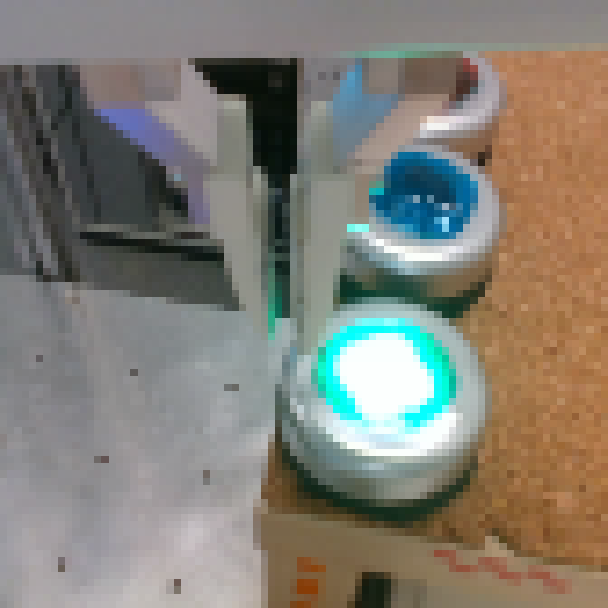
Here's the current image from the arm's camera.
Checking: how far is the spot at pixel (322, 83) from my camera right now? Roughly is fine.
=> 1039 mm
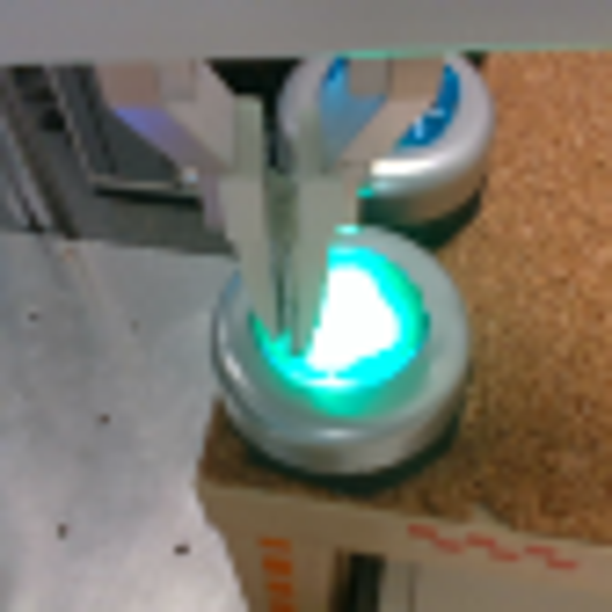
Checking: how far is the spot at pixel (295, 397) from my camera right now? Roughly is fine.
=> 184 mm
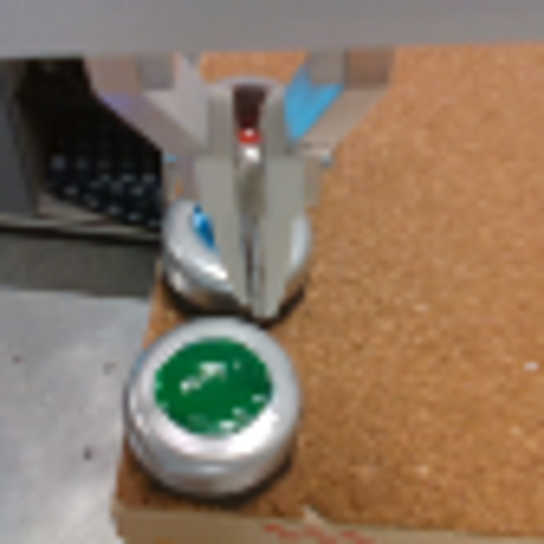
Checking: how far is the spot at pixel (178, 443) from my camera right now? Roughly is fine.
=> 245 mm
